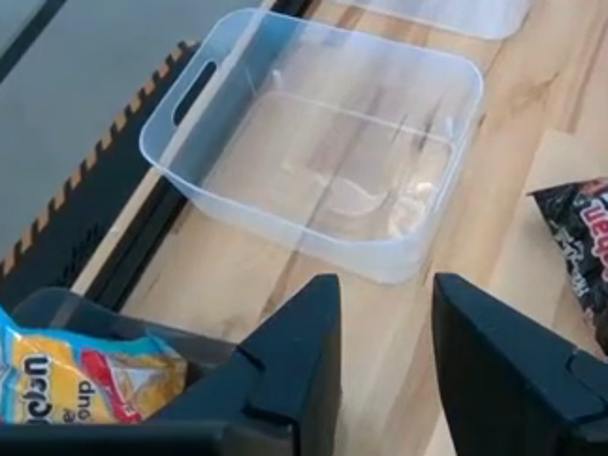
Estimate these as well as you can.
how far the packet near (78, 370) from pixel (368, 172)
238 millimetres.
The packet near (78, 370) — depth?
337 millimetres.
Which is nearer in depth, pixel (420, 447) or pixel (145, 66)?
Pixel (420, 447).
Tell me the distance between the camera and pixel (57, 364).
333 millimetres.
Find out if pixel (31, 132) is farther than 1000 millimetres from the camera
(yes/no)
Yes.
Any idea how far pixel (31, 132) is from pixel (145, 66)?
363 millimetres.
Which of pixel (462, 362) and pixel (258, 102) is the camera farther from?
Pixel (258, 102).
